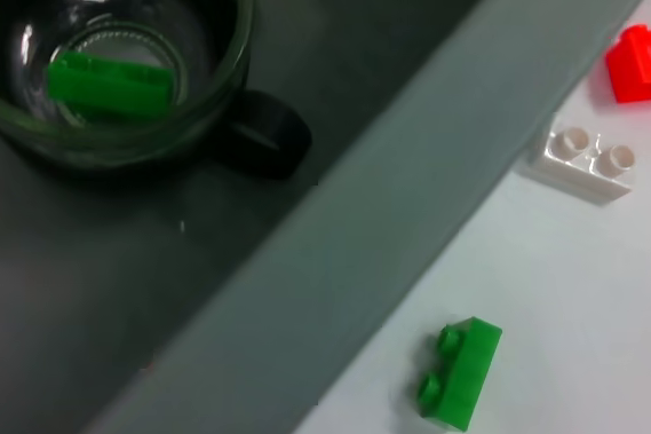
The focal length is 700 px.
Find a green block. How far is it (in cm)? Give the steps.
Pixel: (110, 84)
Opposite edges: (48, 77), (172, 100)
Apparent span = √((172 - 48)² + (100 - 77)²) = 126 px
True span ≈ 3.3 cm
Depth = focal length × true span / apparent span = 700 × 3.3 / 126 = 18.3 cm
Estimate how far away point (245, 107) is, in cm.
17.6
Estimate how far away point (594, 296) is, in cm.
22.4
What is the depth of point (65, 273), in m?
0.200
